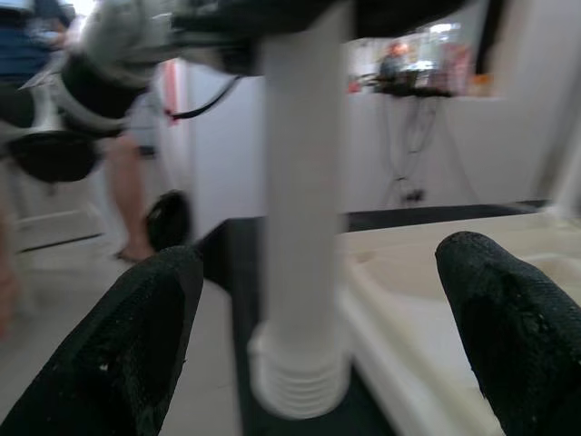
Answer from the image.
[INFO] depth reading for the point at column 112, row 381: 6 centimeters
[INFO] the point at column 500, row 371 range from camera: 7 centimeters
[INFO] nearer the camera, the point at column 537, row 286 or the point at column 277, row 343: The point at column 537, row 286
[INFO] depth at the point at column 520, row 411: 7 centimeters
[INFO] the point at column 500, row 371 to the point at column 277, row 343 straight line: 21 centimeters
